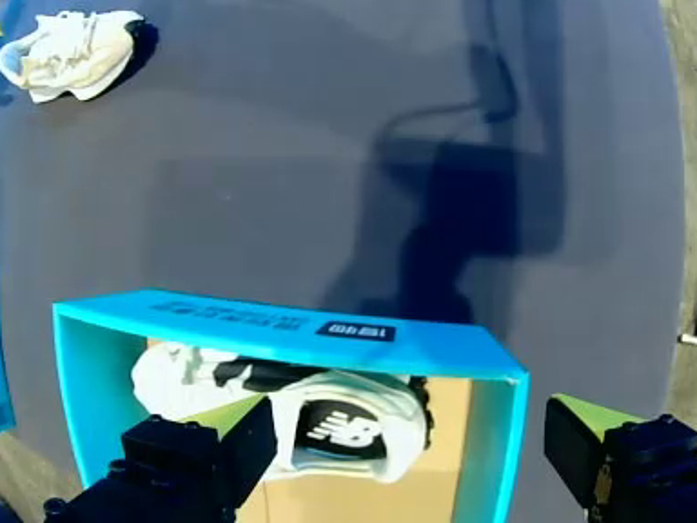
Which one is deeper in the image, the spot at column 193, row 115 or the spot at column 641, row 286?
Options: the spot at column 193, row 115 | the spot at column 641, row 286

the spot at column 193, row 115

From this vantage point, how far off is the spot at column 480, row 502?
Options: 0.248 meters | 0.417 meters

0.248 meters

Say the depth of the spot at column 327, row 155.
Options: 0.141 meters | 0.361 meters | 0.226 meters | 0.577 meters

0.361 meters

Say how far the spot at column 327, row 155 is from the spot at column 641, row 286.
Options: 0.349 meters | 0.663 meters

0.349 meters

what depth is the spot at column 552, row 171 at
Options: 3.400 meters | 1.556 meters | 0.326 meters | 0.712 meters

0.326 meters

